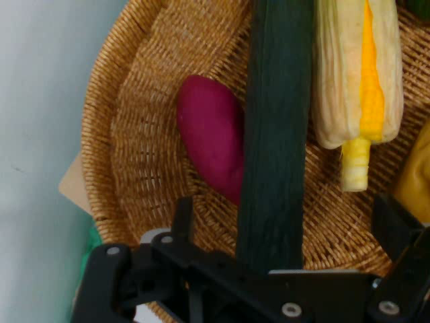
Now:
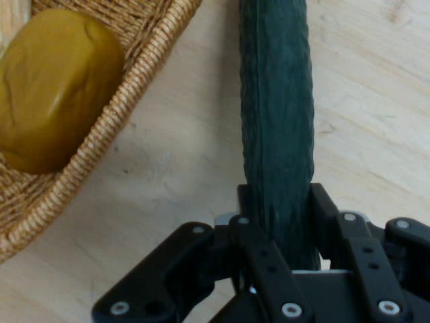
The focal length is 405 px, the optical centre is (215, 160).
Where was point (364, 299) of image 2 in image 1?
on the gripper
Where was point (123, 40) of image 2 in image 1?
out of view
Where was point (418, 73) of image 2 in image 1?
out of view
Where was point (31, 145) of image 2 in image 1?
out of view
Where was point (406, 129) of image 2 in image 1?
out of view
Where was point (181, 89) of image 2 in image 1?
out of view
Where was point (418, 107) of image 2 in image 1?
out of view
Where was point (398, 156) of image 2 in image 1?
out of view
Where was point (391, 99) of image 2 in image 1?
out of view
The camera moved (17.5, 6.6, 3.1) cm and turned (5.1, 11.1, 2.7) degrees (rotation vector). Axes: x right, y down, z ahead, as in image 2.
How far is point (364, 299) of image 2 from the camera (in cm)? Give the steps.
Match in image 1: it moves with the camera, so can't triangulate
Depth by eye: about 9.7 cm
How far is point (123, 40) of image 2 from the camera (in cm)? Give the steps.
Match in image 1: out of view, so can't triangulate
Depth by eye: about 26.9 cm
